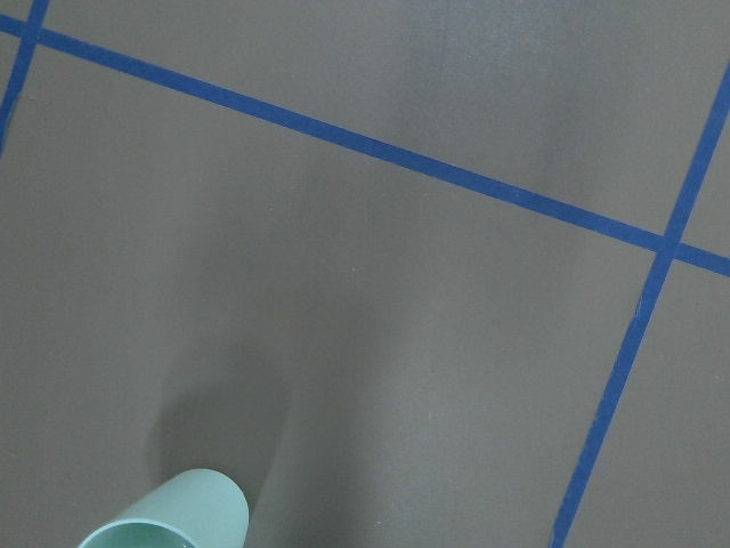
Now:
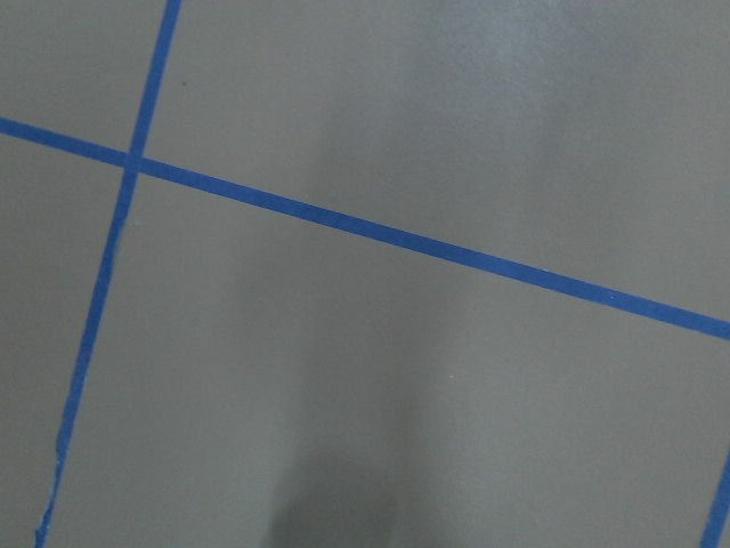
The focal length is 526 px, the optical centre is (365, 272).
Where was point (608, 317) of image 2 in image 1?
[511, 218]
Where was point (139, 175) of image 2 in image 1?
[38, 46]
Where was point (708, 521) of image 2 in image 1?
[595, 423]
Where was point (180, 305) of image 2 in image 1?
[76, 187]
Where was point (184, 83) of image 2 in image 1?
out of view
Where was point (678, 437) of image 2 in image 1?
[571, 340]
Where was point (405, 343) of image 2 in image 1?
[309, 235]
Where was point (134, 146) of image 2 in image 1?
[33, 16]
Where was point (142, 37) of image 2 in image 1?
out of view
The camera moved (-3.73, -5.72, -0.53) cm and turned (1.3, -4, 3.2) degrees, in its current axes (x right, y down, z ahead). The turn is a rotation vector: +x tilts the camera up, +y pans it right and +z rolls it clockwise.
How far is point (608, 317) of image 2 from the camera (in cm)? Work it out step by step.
Match in image 1: (511, 218)
Lens distortion: small
Without the rotation = (511, 218) rotated by (-1.3, 4, -3.2) degrees = (548, 220)
Disparity in y = 220 − 317 = -97 px
Pixels from centre = 220 − 272 = -52 px
Depth = (focal length × move down − pixels from centre × move ahead) / disparity = (526 × (-5.72) − (-52) × (-0.53)) / (-97) = (-3008.72 − 27.56) / (-97) = -3036.28 / (-97) = 31.3 cm
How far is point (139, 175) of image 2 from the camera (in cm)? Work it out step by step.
Match in image 1: (38, 46)
Lens distortion: small
Without the rotation = (38, 46) rotated by (-1.3, 4, -3.2) degrees = (78, 85)
Disparity in y = 85 − 175 = -90 px
Pixels from centre = 85 − 272 = -187 px
Depth = (focal length × move down − pixels from centre × move ahead) / disparity = (526 × (-5.72) − (-187) × (-0.53)) / (-90) = (-3008.72 − 99.11) / (-90) = -3107.83 / (-90) = 34.5 cm
